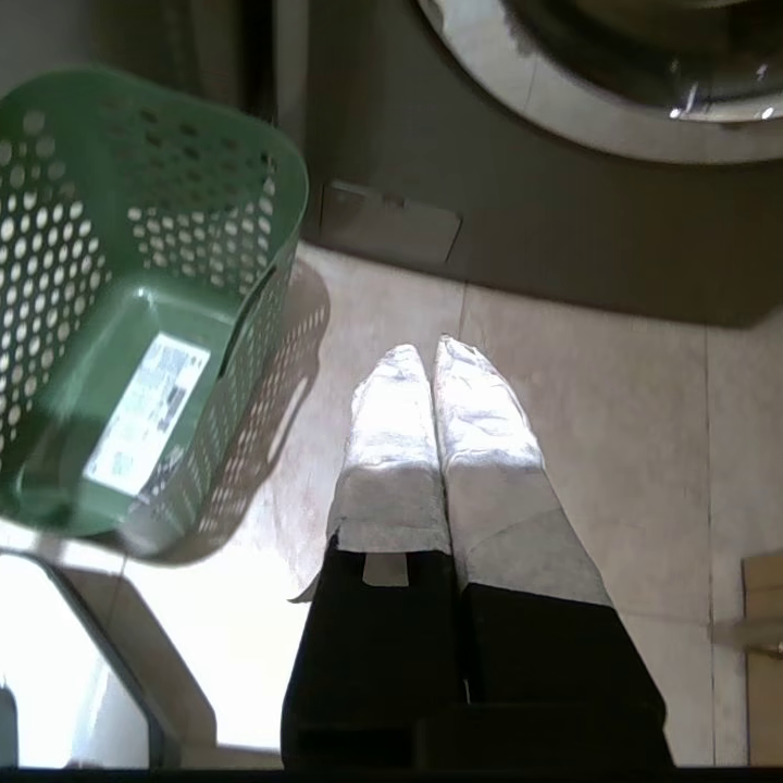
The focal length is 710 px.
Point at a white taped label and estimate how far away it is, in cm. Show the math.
Position in the image: (162, 384)
Edges: (110, 486), (182, 341)
Span in the image = sqrt((182 - 110)^2 + (486 - 341)^2) = 162 px
Real span: about 19.3 cm
Depth = focal length * real span / span in the image = 710 * 19.3 / 162 = 84.6 cm
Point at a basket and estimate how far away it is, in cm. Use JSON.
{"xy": [36, 360], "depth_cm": 77.5}
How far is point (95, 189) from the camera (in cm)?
74.1
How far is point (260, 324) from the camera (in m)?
0.643
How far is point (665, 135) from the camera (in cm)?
61.9
